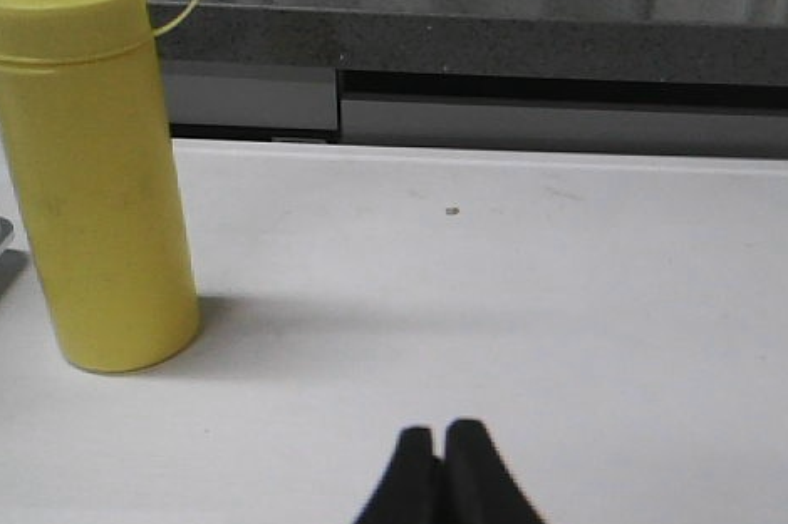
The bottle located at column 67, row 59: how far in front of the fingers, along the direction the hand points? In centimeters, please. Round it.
about 20 cm
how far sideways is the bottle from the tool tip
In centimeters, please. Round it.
left 13 cm
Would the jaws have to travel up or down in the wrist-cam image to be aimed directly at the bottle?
up
